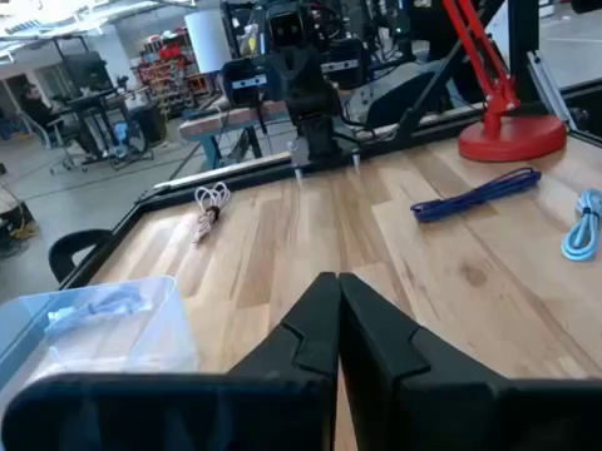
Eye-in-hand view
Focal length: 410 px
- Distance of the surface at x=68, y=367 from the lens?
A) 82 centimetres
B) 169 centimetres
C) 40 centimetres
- C
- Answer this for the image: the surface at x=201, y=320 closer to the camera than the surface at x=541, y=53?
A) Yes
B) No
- A
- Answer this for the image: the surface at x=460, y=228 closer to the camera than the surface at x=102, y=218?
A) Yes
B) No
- A
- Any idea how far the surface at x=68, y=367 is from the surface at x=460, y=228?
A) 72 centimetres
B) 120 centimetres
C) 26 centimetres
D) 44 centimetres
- D
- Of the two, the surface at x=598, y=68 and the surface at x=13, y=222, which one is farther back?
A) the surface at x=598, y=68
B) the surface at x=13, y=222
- B
